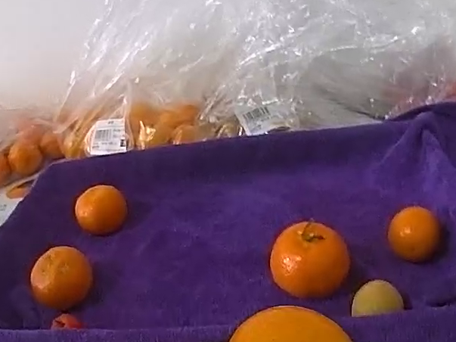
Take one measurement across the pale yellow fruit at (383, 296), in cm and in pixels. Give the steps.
Real size: about 2.5 cm
Edge pixels: (352, 300), (401, 294)
Apparent size = sqrt((401 - 352)^2 + (300 - 294)^2) = 49 px
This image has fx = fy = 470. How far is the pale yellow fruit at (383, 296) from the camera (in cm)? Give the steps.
Distance = focal length * real size / apparent size = 470 * 2.5 / 49 = 24.0 cm
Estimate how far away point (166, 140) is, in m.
0.42
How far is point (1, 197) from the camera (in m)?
0.42
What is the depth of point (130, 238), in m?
0.33
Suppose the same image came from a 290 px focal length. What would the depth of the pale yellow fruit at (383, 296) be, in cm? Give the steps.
Distance = focal length * real size / apparent size = 290 * 2.5 / 49 = 14.8 cm
